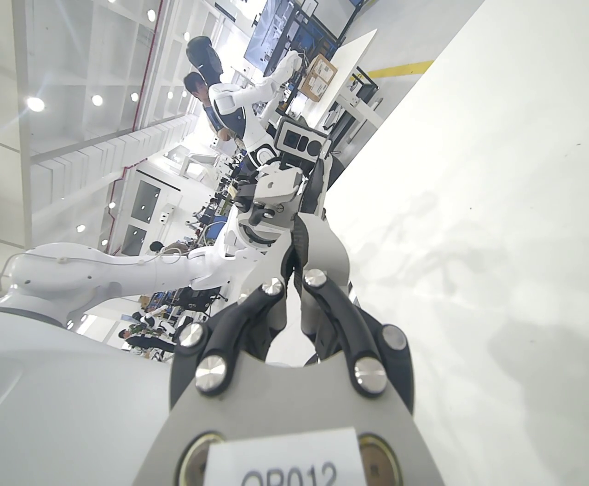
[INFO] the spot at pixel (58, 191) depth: 3.65 meters
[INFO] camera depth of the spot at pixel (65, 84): 3.39 meters
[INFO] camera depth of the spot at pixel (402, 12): 2.38 meters
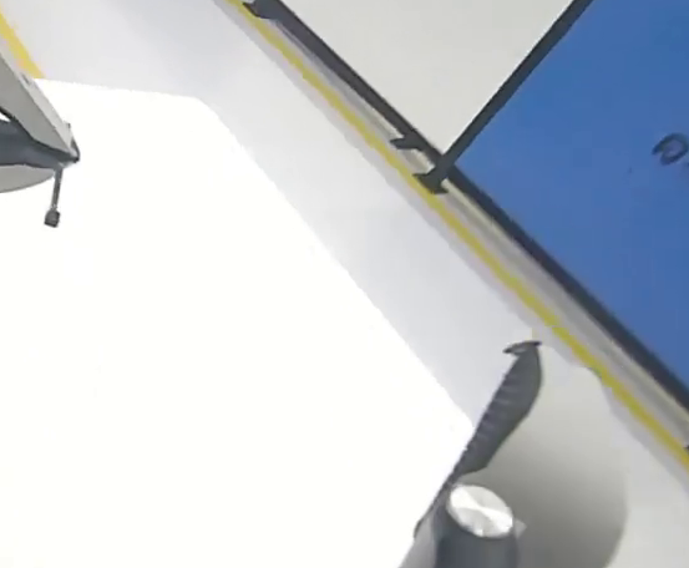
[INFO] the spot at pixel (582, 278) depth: 2.50 meters
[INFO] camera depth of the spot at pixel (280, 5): 3.13 meters
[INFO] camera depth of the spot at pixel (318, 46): 3.03 meters
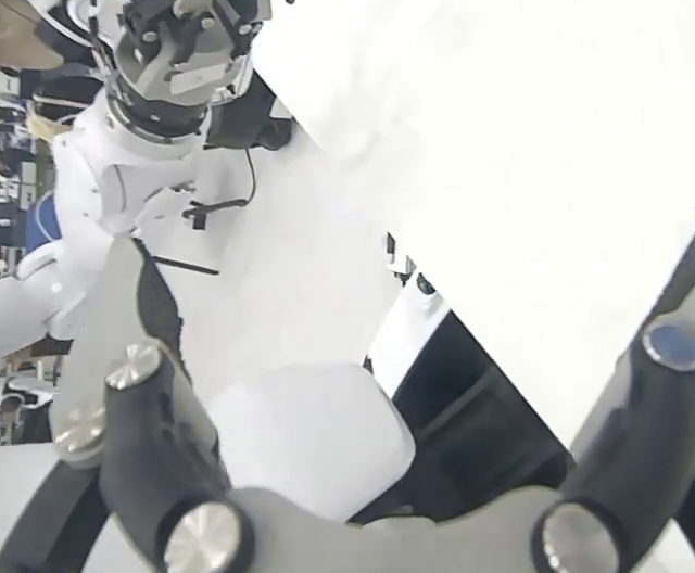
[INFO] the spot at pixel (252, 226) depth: 2.63 meters
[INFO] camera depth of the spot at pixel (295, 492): 0.49 meters
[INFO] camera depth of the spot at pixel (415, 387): 0.91 meters
